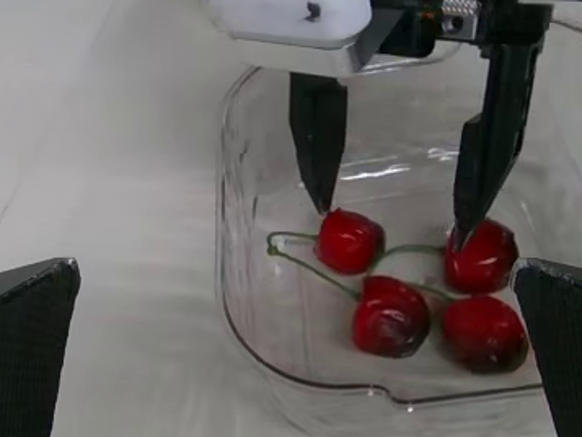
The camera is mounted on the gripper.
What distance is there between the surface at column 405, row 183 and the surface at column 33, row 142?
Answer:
It's about 21.7 cm.
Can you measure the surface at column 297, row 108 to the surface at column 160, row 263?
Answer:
I'd say 9.6 cm.
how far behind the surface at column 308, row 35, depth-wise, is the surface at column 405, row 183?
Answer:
14.3 cm more distance.
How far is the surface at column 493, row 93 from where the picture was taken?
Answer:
Estimated at 19.8 cm.
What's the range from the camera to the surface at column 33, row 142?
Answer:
36.9 cm, roughly.
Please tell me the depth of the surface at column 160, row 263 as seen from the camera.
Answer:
Approximately 29.0 cm.
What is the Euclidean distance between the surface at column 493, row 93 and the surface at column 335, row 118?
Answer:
The distance is about 7.2 cm.
